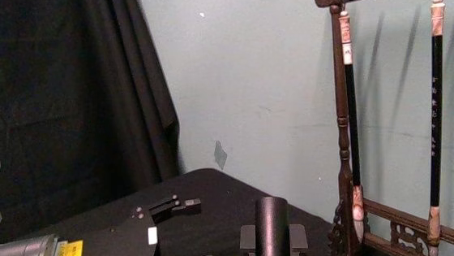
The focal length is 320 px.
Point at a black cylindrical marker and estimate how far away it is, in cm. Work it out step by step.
Location: (274, 234)
Edge pixels: (255, 249), (289, 249)
Size in the image = 289 − 255 = 34 px
Real size ≈ 1.5 cm
Depth = focal length × real size / size in the image = 320 × 1.5 / 34 = 14.1 cm
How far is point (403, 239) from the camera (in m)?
0.345
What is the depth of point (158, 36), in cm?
88.0
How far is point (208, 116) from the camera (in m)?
0.782
